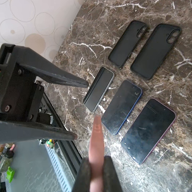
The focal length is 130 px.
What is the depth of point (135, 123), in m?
0.342
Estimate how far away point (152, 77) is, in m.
0.351
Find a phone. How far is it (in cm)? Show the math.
Location: (149, 131)
Edge pixels: (130, 156), (165, 106)
Span in the image = √((165 − 130)² + (156 − 106)²) = 61 px
Real span ≈ 14.7 cm
Distance = focal length × real span / span in the image = 130 × 14.7 / 61 = 31.3 cm
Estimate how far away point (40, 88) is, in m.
0.191
